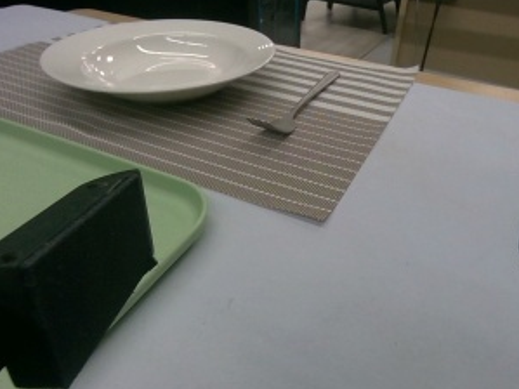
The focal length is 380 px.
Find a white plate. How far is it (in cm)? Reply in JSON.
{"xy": [157, 61], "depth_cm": 40.8}
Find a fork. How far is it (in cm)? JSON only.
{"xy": [282, 124], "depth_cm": 32.0}
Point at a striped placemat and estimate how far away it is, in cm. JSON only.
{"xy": [193, 139], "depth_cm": 29.9}
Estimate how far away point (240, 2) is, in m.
1.497
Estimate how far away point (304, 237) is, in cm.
22.0
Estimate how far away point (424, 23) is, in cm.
140.4
